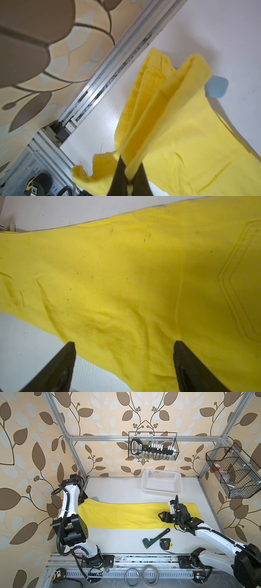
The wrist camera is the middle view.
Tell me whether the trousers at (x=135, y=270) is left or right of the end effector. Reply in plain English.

For the trousers at (x=135, y=270), it's right.

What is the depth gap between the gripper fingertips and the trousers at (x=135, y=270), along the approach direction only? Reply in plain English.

Estimated 12.3 cm.

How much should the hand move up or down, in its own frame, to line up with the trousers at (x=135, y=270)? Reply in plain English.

0.2 cm up.

